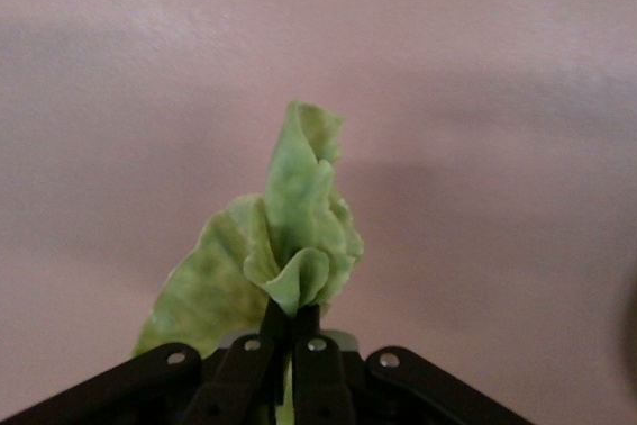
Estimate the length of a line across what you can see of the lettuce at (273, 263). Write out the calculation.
Actual span ≈ 5.0 cm
Edges: (210, 219), (328, 302)
Apparent span = √((328 - 210)² + (302 - 219)²) = 144 px
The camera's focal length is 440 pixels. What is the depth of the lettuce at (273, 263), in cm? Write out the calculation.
Depth = focal length · actual span / apparent span = 440 · 5.0 / 144 = 15.3 cm
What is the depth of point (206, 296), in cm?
15.7
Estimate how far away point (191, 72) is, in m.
0.259
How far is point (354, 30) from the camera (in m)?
0.249
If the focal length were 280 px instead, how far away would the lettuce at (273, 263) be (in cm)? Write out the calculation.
Depth = focal length · actual span / apparent span = 280 · 5.0 / 144 = 9.7 cm
